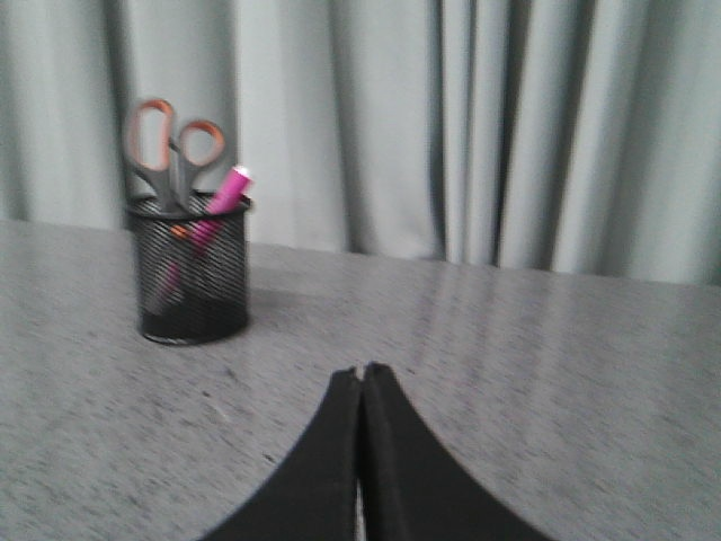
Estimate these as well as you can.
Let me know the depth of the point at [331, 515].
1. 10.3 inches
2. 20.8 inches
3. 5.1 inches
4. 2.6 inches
4.
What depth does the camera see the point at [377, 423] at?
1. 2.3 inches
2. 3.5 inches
2.
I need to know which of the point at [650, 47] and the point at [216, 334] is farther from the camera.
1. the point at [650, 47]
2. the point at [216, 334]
1.
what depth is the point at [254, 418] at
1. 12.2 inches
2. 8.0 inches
1.
